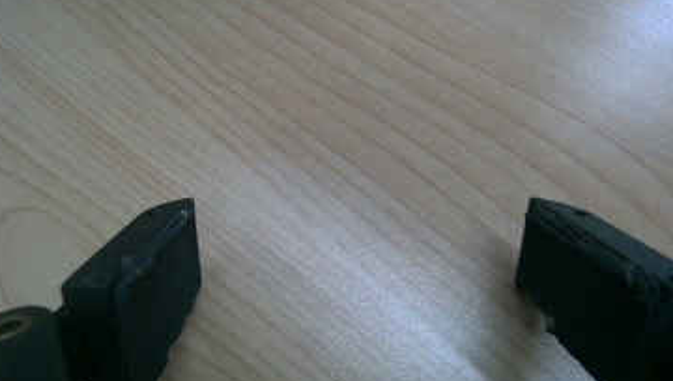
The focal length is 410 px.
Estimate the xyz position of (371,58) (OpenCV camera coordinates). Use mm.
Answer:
(12, -45, 141)

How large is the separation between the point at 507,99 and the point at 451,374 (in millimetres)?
87

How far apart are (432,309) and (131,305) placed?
2.66 inches

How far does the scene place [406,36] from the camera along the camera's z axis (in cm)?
14.7

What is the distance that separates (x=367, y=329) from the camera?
0.10m

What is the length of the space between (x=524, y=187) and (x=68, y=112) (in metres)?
0.14

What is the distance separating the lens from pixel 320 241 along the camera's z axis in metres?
0.11

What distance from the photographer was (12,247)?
0.10m

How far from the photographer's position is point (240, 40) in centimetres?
14.4

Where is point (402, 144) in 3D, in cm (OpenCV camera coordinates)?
(2.0, -1.4, 12.3)

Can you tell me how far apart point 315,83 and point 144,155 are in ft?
0.19

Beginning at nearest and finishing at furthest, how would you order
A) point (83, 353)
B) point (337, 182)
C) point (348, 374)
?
1. point (83, 353)
2. point (348, 374)
3. point (337, 182)

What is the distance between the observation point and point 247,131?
12.4 centimetres

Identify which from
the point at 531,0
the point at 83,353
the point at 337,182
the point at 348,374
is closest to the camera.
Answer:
the point at 83,353

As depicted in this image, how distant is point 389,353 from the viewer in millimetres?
93

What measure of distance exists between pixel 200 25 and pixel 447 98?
0.09m

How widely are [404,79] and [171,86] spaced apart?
0.254 feet

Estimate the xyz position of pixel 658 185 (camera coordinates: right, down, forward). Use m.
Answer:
(0.091, -0.001, 0.118)

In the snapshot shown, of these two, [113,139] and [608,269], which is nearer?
[608,269]

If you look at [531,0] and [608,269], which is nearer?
[608,269]

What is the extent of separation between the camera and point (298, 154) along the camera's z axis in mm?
120

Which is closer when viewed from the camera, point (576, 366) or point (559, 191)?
point (576, 366)

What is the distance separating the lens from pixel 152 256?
6.7 cm
